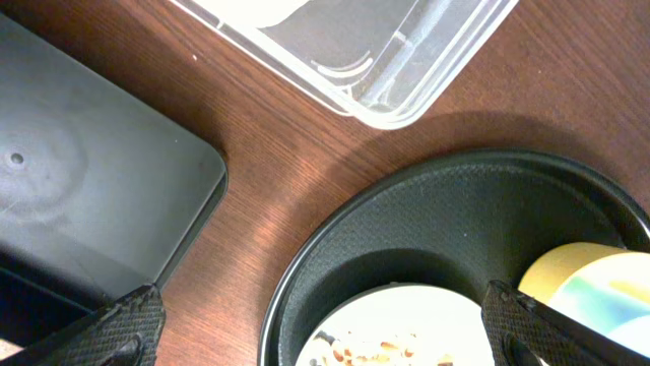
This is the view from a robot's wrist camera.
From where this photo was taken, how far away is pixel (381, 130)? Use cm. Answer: It's 25.3 centimeters away.
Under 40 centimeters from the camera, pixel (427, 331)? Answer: Yep.
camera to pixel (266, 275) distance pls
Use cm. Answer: Close to 27.1 centimeters.
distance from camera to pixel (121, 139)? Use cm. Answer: Maybe 23.5 centimeters.
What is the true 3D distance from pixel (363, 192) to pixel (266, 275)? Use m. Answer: ~0.105 meters
